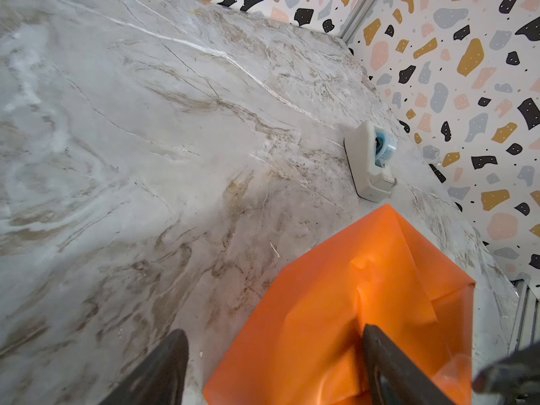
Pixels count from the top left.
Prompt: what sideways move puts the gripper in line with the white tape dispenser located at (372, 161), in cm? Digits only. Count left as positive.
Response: -14.8

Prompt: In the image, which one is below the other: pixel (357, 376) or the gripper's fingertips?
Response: pixel (357, 376)

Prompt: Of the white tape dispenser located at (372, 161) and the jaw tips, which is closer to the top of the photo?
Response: the white tape dispenser located at (372, 161)

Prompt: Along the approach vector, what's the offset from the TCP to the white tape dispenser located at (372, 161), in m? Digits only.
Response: 0.279

